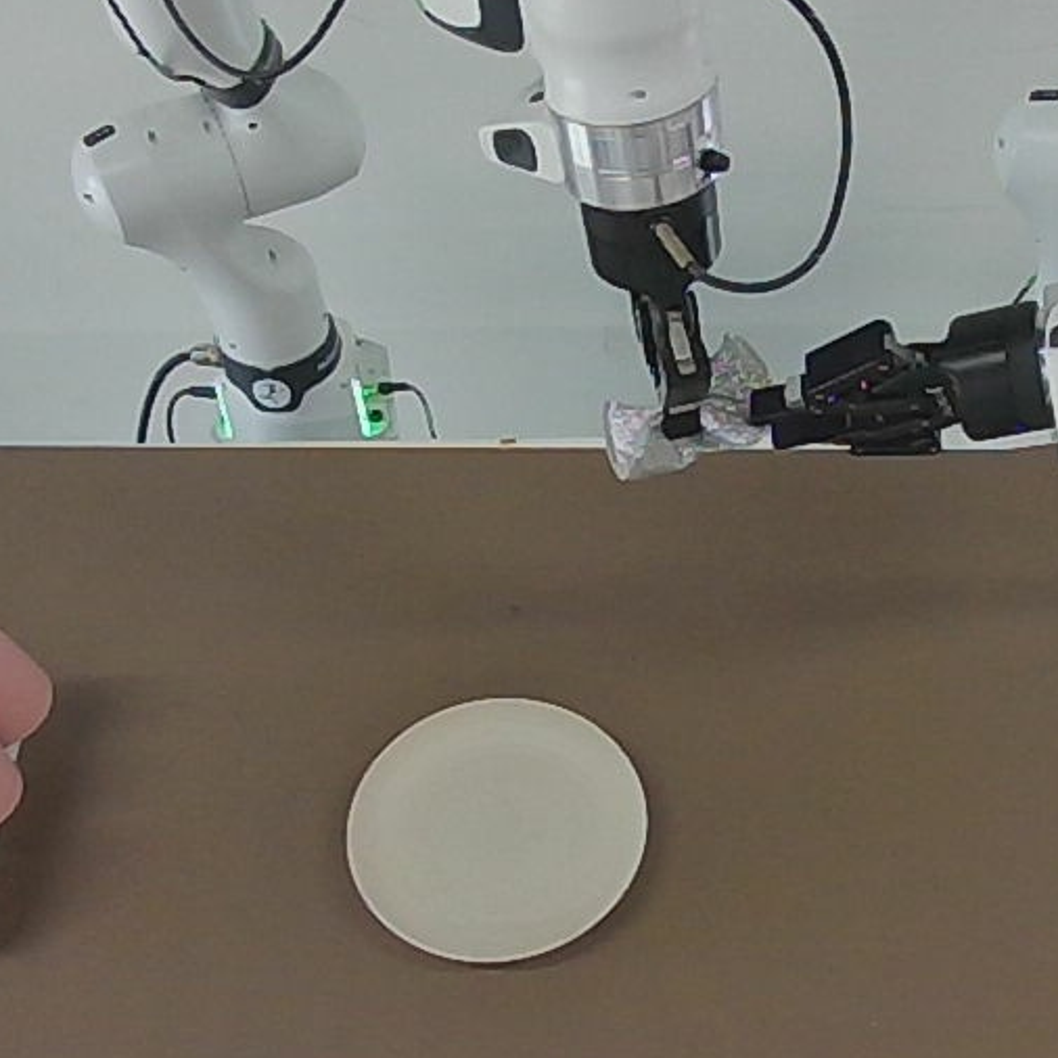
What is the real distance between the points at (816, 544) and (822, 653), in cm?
12.4
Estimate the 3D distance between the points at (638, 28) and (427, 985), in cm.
63.6
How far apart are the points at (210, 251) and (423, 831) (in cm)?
56.9
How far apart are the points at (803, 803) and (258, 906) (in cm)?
42.3
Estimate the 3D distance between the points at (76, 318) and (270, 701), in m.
1.090
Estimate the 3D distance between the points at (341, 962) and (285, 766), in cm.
18.2
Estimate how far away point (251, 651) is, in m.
1.095
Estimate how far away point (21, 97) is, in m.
1.581
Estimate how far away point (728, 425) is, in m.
0.798
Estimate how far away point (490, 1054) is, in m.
0.896
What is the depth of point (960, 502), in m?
1.211
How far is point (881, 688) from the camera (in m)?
1.083
